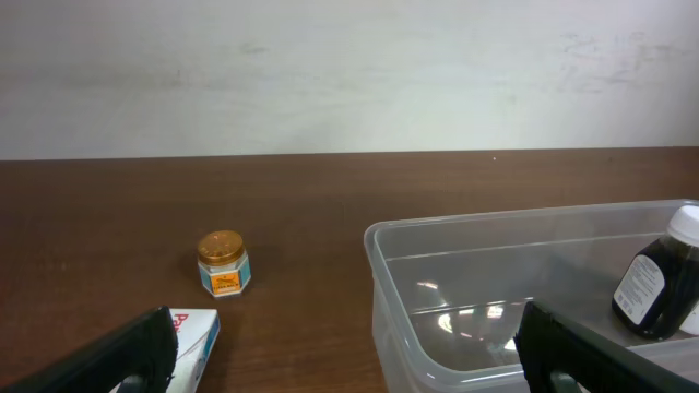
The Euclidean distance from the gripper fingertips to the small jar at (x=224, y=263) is 238 millimetres.
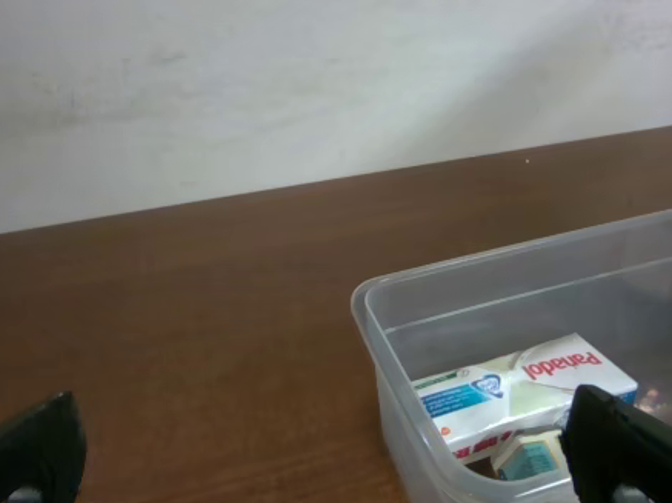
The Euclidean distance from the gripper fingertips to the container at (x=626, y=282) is 281 millimetres.
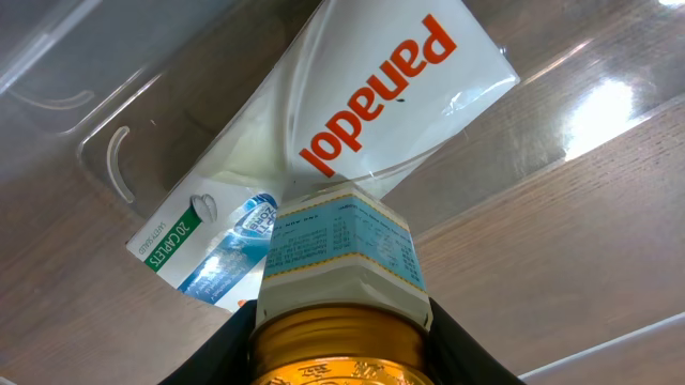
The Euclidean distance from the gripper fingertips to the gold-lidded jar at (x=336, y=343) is 32 millimetres.
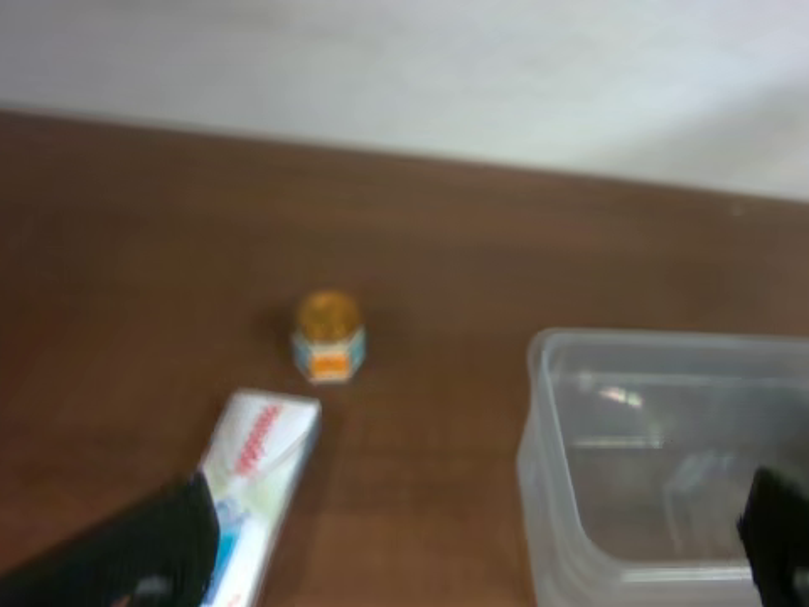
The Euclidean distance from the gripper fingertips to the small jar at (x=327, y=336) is 265 millimetres.
